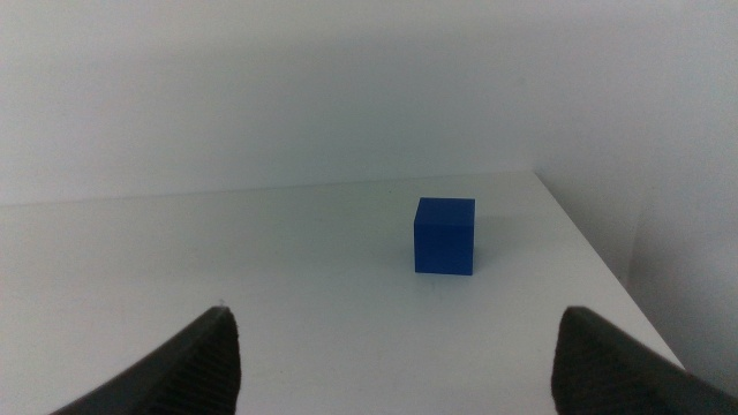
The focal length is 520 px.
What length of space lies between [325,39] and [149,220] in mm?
289

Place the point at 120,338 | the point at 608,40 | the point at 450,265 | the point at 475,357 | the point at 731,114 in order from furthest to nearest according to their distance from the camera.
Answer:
the point at 608,40 > the point at 731,114 > the point at 450,265 > the point at 120,338 > the point at 475,357

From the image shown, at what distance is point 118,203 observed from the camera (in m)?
0.651

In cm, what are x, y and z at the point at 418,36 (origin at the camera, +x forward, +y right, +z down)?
(57.8, 6.3, -19.3)

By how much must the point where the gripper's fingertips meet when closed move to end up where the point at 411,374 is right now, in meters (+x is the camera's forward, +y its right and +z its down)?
(0.235, 0.026, 0.079)

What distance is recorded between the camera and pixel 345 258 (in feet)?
1.634

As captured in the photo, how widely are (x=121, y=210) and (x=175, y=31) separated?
222 mm

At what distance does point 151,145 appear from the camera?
629 millimetres

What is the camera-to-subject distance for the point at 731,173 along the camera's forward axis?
502 mm

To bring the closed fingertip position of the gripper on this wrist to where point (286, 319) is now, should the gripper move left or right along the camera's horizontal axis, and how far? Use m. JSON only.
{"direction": "left", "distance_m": 0.067}

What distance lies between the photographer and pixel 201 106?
609 mm

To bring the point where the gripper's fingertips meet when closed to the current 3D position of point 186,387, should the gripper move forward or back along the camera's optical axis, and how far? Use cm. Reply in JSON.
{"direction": "back", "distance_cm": 2.9}

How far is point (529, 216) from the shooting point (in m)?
0.550

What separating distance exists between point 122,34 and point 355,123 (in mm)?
273

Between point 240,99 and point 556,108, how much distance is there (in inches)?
14.64

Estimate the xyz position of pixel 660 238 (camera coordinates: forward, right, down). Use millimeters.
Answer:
(635, 362, 34)

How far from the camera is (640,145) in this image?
0.644 m

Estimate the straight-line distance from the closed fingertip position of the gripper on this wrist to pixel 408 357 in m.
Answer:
0.262

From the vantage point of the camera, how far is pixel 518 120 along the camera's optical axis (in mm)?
625

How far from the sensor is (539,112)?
0.622 m

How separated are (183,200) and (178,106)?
0.380 feet

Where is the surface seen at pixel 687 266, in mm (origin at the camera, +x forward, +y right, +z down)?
(578, 361, 63)

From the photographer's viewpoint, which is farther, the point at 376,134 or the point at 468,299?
the point at 376,134

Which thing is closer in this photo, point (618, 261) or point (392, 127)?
point (392, 127)

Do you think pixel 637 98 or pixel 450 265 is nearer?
pixel 450 265

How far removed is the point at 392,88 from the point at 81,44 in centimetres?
34.7

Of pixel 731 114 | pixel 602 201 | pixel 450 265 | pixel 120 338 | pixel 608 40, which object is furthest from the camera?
pixel 602 201
